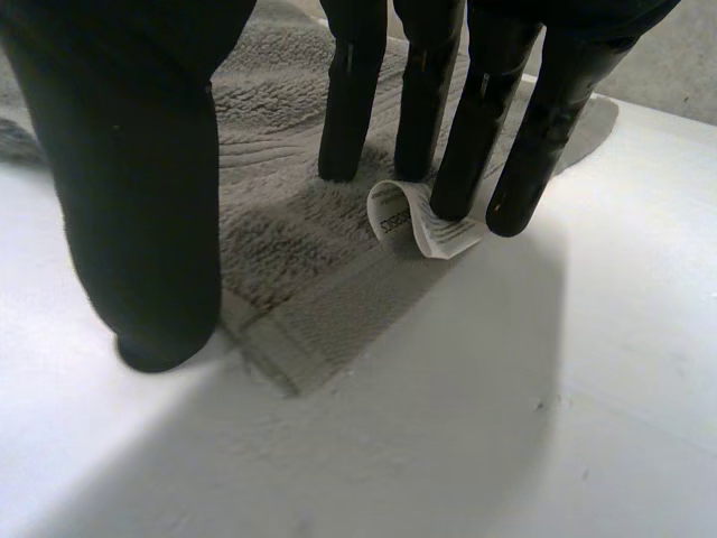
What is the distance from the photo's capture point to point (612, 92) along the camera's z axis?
519 millimetres

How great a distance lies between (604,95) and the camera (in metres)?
0.520

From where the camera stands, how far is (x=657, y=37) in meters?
0.480

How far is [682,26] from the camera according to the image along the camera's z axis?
467 millimetres

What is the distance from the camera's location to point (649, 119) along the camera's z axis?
1.465 ft

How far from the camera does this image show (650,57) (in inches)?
19.33

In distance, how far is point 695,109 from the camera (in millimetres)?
494
